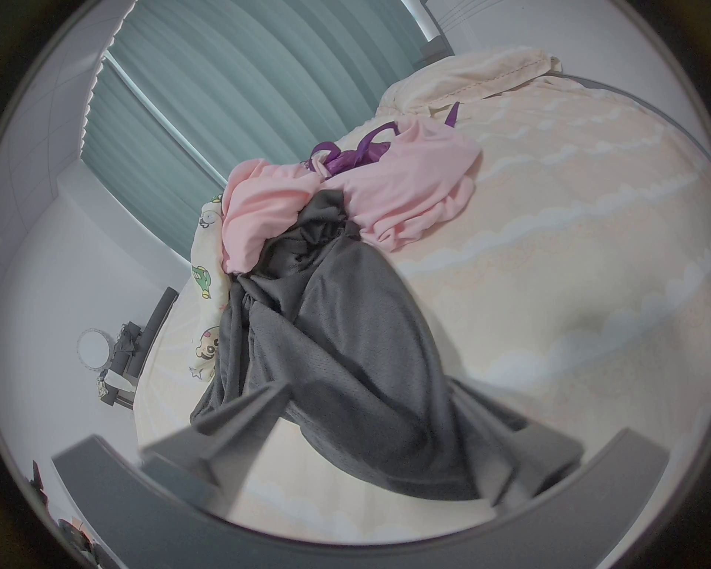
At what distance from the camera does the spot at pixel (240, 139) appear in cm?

107.9

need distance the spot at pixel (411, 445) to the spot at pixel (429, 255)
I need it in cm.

11.0

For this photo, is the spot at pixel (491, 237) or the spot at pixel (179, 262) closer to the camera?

spot at pixel (491, 237)

